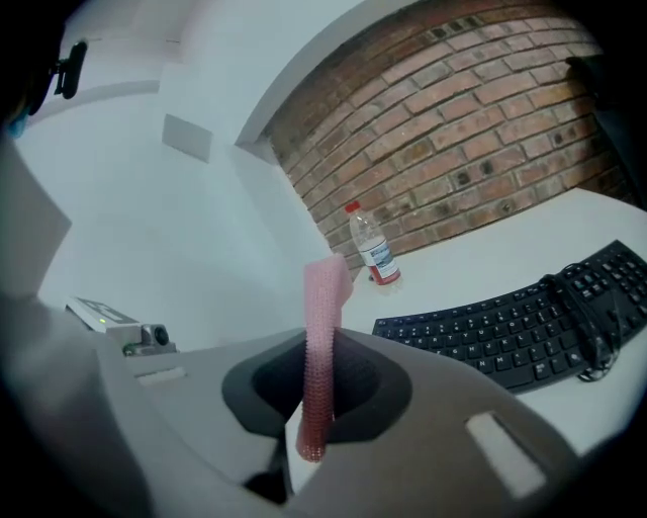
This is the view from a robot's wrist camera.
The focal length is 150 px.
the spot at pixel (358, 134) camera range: 0.390 metres
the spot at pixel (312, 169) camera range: 0.520 metres
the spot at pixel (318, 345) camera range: 0.081 metres
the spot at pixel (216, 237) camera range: 0.465 metres
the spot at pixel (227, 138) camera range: 0.436 metres
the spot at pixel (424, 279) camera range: 0.313 metres
